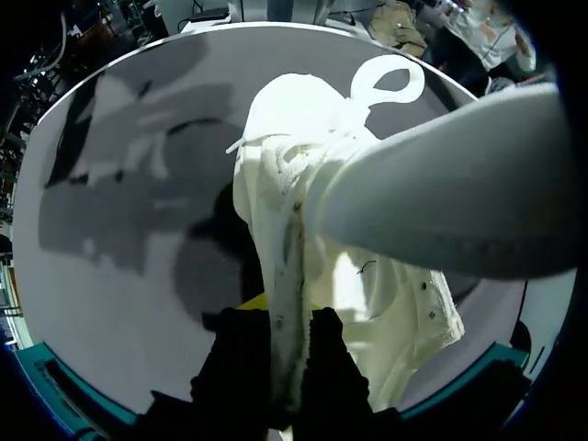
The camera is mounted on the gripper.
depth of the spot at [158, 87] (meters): 0.160
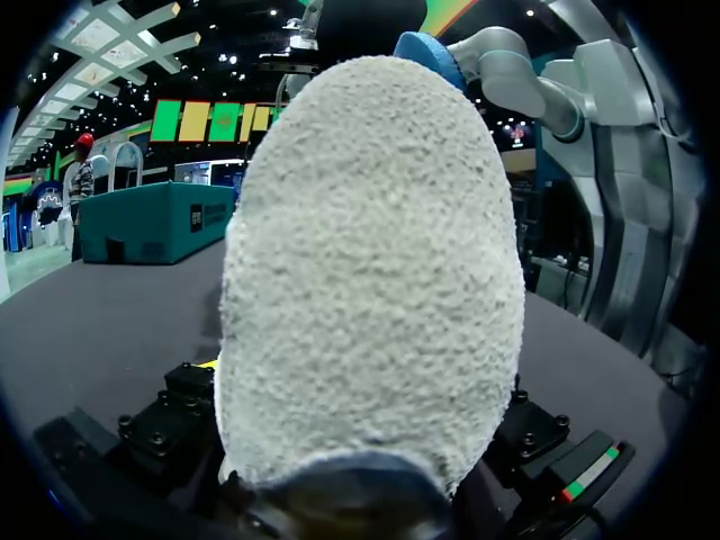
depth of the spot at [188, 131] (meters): 3.601
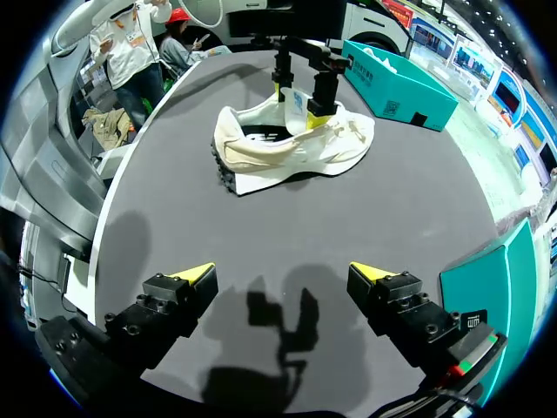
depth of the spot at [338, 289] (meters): 0.210
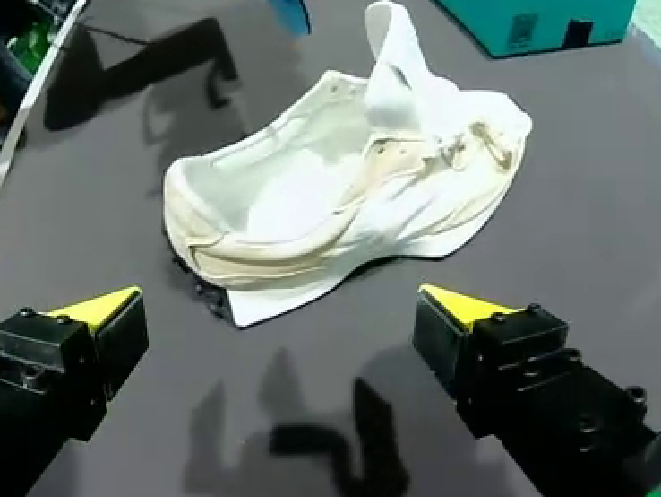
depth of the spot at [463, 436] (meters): 0.221
